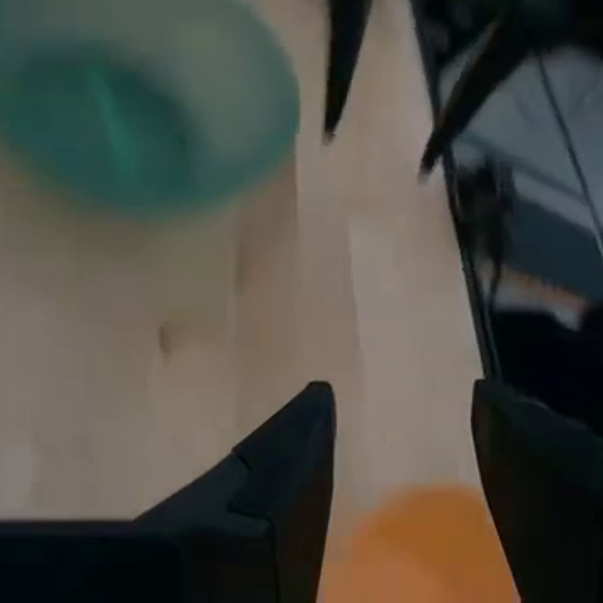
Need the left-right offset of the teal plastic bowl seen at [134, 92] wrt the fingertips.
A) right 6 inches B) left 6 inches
B
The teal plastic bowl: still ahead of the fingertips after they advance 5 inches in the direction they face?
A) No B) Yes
B
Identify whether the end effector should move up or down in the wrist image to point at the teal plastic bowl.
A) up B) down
A
